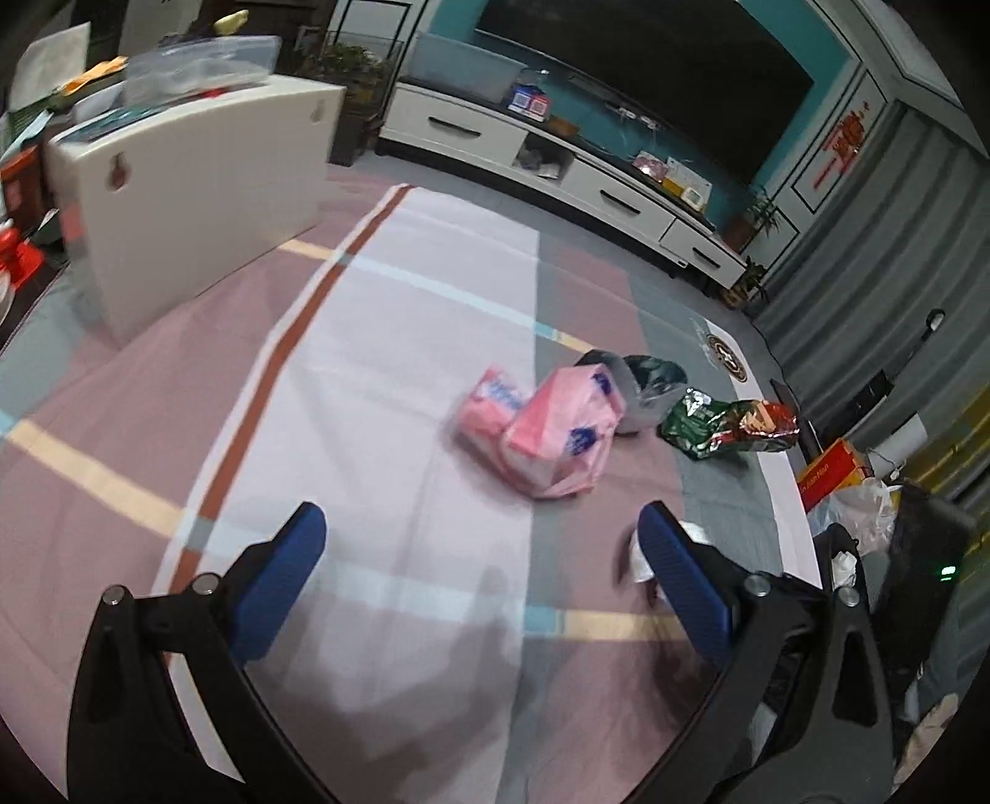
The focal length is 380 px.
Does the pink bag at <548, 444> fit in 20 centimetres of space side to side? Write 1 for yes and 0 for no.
1
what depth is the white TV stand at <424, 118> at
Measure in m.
Approximately 1.29 metres.
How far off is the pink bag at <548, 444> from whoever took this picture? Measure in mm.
Approximately 161 millimetres.
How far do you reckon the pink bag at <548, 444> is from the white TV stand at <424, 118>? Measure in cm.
Approximately 168 centimetres.
